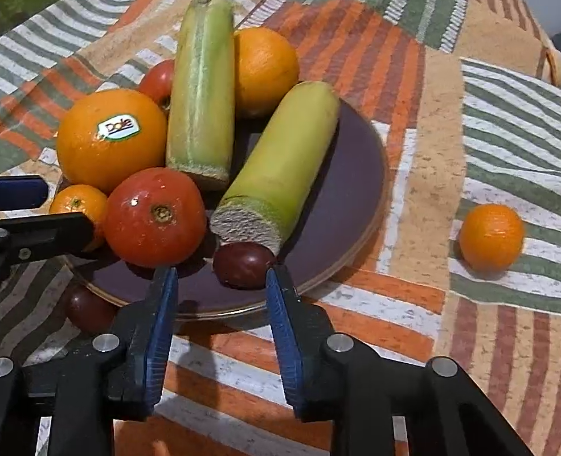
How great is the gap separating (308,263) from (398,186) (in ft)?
0.256

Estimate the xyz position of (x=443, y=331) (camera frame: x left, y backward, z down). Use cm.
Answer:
(-7.8, -14.9, 4.9)

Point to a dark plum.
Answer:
[244, 265]

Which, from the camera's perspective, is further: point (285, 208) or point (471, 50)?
point (471, 50)

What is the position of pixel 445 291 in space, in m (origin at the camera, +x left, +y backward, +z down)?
(-0.082, -0.160, 0.033)

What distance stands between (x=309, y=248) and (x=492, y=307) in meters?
0.102

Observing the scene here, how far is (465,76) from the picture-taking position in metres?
0.243

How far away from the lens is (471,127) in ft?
0.711

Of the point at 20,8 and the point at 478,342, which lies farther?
the point at 20,8

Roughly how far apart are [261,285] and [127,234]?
59 mm

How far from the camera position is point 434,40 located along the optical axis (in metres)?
0.316

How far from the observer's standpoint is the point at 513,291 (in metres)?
0.158

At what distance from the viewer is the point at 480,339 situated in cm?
14.4

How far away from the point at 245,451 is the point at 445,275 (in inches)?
4.88

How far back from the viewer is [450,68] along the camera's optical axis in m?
0.250

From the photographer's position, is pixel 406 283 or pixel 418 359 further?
pixel 406 283

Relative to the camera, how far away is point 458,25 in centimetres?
31.3

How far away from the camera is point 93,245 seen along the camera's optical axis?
147 mm
